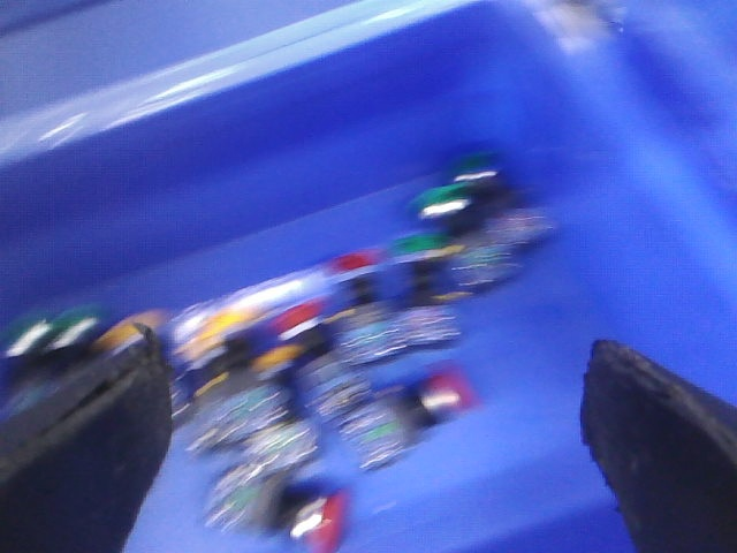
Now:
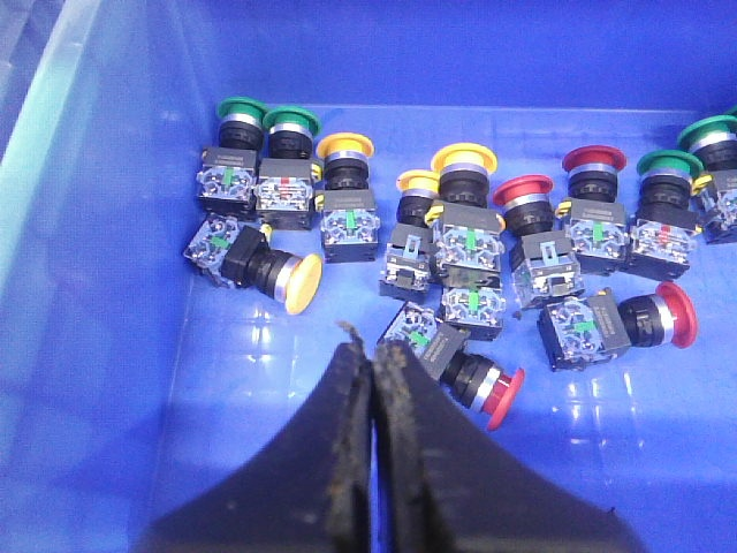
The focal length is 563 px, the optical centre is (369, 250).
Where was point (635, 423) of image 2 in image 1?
[448, 495]
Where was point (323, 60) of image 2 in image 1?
[80, 260]
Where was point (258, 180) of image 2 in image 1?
hidden
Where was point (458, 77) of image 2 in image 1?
[215, 227]
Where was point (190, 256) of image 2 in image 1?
hidden
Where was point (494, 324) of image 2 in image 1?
[300, 459]
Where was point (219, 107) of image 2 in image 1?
out of view
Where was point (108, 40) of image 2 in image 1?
out of view
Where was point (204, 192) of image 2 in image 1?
hidden
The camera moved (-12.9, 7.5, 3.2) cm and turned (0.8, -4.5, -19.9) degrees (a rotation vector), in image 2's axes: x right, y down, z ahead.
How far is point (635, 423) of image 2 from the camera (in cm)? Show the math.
Same point in image 1: (448, 495)
Lens distortion: small
Corrected for the turn = (448, 495) rotated by (-0.8, 4.5, 19.9) degrees = (402, 526)
Disparity in x = 402 - 635 = -233 px
Pixels from centre = 402 - 369 = 33 px
Depth = (focal length · move right - pixels from centre · move ahead) / disparity = (563 · (-12.9) - 33 · 3.2) / (-233) = (-7262.7 - 105.6) / (-233) = -7368.3 / (-233) = 31.6 cm
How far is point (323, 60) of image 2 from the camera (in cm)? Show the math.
Same point in image 1: (80, 260)
Lens distortion: small
Corrected for the turn = (80, 260) rotated by (-0.8, 4.5, 19.9) degrees = (145, 179)
Disparity in x = 145 - 323 = -178 px
Pixels from centre = 145 - 369 = -224 px
Depth = (focal length · move right - pixels from centre · move ahead) / disparity = (563 · (-12.9) - (-224) · 3.2) / (-178) = (-7262.7 - (-716.8)) / (-178) = -6545.9 / (-178) = 36.8 cm
